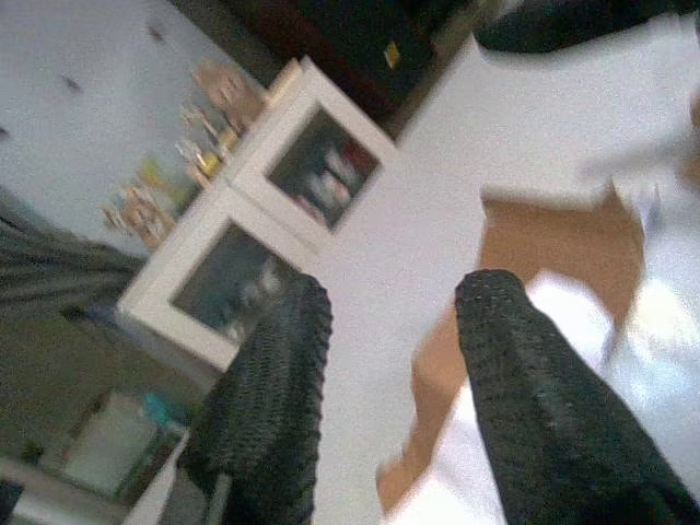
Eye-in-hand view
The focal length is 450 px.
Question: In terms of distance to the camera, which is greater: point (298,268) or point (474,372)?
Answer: Point (298,268), it's more distant.

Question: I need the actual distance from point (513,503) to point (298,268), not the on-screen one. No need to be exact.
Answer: 101 centimeters or so.

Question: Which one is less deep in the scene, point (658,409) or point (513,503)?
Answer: Point (513,503), it seems.

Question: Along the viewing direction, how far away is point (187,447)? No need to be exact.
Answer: Looks like 6 centimeters.

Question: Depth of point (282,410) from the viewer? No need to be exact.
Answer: About 6 centimeters from the camera.

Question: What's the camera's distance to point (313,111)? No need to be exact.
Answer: Its depth is about 105 centimeters.

